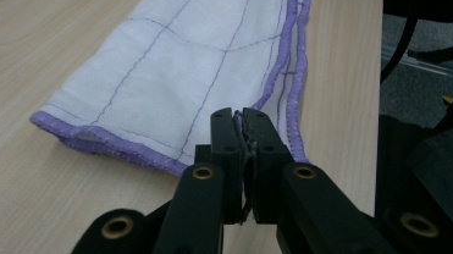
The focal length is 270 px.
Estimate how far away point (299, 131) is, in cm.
15.3
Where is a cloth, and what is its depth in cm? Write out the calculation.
Pixel: (202, 54)
Endpoints: (77, 69), (304, 69)
Apparent size = 304 − 77 = 227 px
Physical size ≈ 14.3 cm
Distance from the camera = focal length × physical size ÷ apparent size = 270 × 14.3 ÷ 227 = 17.0 cm
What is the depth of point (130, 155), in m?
0.131
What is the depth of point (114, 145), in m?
0.128
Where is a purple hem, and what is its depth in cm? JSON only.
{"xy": [109, 144], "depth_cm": 13.0}
